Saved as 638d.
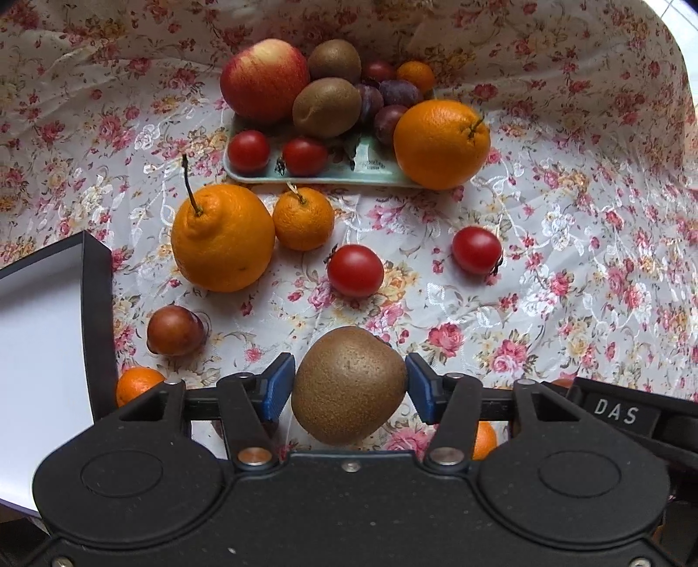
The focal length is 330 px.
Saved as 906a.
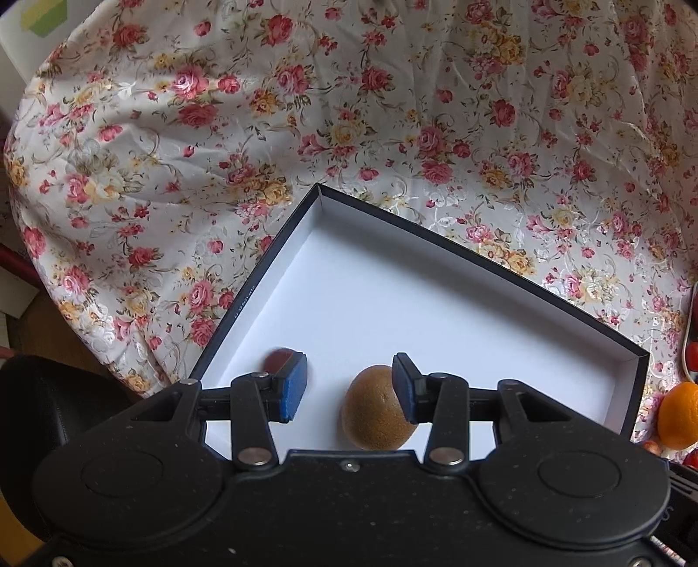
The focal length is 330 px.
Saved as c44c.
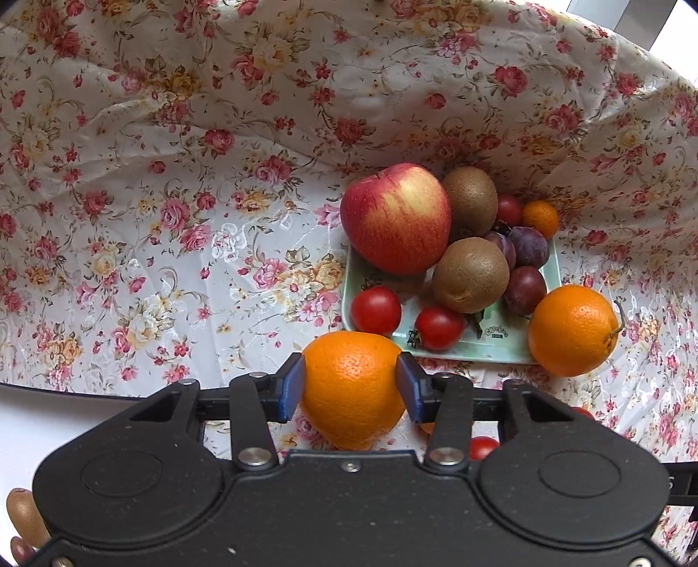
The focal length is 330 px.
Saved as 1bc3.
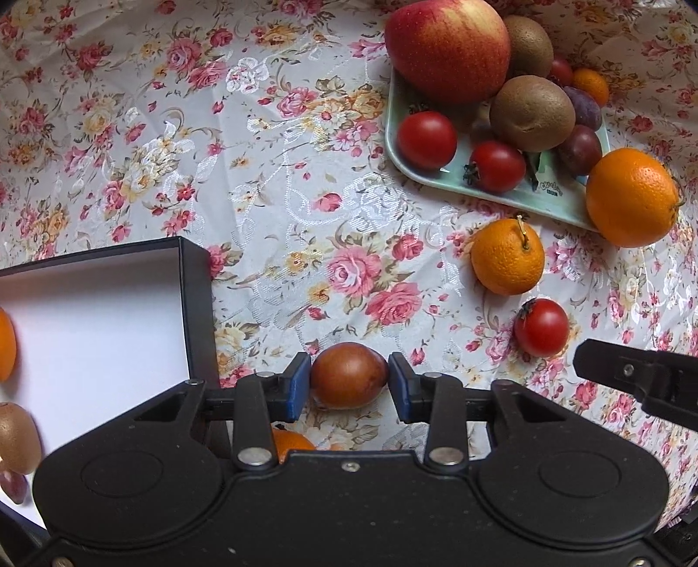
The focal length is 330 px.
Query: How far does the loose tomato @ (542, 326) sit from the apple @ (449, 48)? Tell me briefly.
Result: 16 cm or so.
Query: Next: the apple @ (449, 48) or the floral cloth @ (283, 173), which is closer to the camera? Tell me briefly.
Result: Should be the apple.
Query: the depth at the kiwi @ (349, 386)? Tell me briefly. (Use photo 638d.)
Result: 12 cm from the camera.
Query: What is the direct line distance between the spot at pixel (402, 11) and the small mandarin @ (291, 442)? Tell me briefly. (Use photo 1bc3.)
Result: Estimated: 24 cm.
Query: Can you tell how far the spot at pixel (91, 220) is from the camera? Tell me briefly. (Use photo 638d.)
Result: Looks like 22 cm.
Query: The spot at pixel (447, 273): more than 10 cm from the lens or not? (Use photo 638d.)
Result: Yes
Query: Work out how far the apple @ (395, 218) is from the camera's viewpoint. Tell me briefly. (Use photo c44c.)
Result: Roughly 19 cm.
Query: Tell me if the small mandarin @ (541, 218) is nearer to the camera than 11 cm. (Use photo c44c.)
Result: No
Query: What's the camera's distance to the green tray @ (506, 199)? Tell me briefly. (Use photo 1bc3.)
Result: That's 18 cm.
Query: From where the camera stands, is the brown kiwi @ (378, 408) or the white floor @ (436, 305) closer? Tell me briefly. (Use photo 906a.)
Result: Going with the brown kiwi.
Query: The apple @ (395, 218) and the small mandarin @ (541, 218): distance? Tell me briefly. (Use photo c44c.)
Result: They're about 15 cm apart.
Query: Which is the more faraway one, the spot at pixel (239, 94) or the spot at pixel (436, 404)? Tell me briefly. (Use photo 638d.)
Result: The spot at pixel (239, 94) is more distant.
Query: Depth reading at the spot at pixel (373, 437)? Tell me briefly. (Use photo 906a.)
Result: I'd say 19 cm.
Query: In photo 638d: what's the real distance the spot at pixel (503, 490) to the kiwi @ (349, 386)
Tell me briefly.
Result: 8 cm or so.
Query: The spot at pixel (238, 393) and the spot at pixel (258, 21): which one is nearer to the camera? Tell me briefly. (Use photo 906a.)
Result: The spot at pixel (238, 393) is the nearer one.
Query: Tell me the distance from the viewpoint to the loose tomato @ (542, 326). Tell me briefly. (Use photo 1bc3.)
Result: That's 16 cm.
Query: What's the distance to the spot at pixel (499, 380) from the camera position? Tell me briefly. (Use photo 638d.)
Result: The depth is 21 cm.
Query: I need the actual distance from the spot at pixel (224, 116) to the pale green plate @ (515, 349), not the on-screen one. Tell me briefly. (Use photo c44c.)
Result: 30 cm or so.
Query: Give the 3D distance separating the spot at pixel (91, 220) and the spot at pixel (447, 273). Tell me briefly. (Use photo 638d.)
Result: I get 31 cm.
